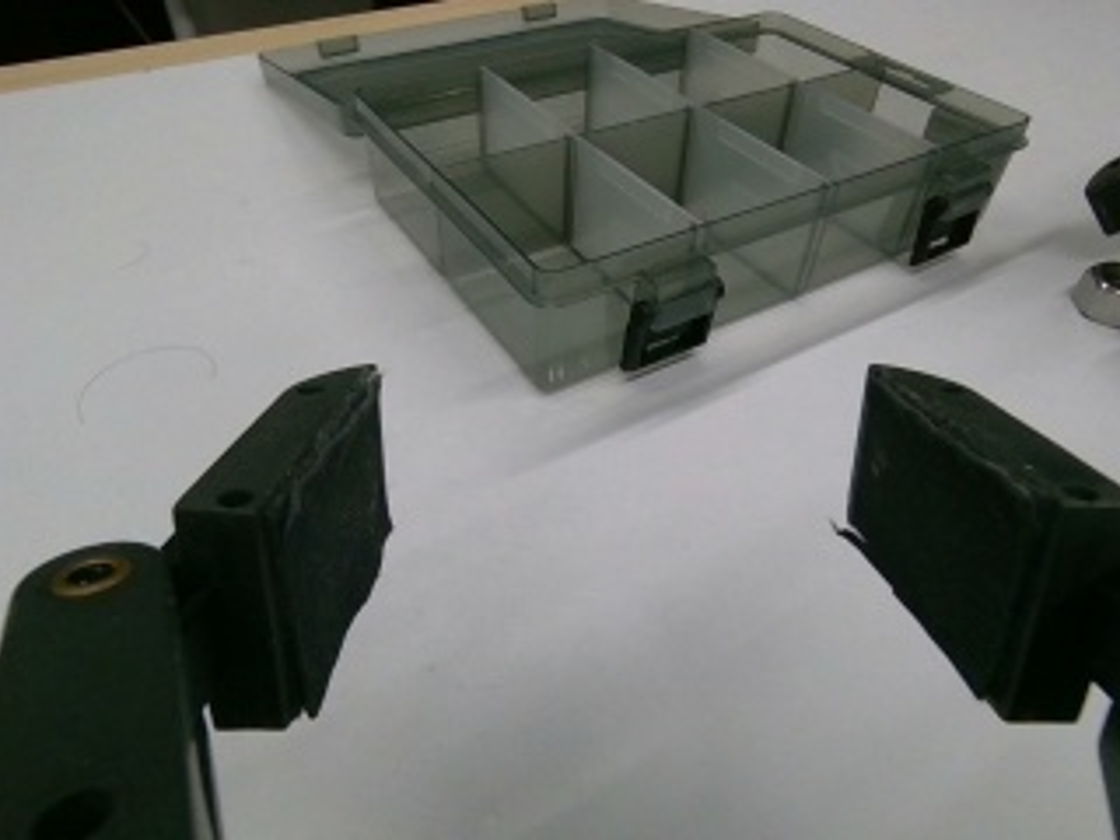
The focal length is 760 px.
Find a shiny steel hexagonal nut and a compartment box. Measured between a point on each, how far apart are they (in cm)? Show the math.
Shiny steel hexagonal nut: at (1107, 292), depth ~ 24.6 cm
Compartment box: at (789, 183), depth ~ 23.1 cm
Difference across the image ~ 11.3 cm
Depth difference = 24.6 - 23.1 = 1.5 cm
Distance = sqrt(difference across the image**2 + depth difference**2) = sqrt(11.3**2 + 1.5**2) = 11.4 cm
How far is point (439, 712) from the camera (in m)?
0.15
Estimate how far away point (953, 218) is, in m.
0.26
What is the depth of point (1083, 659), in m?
0.07
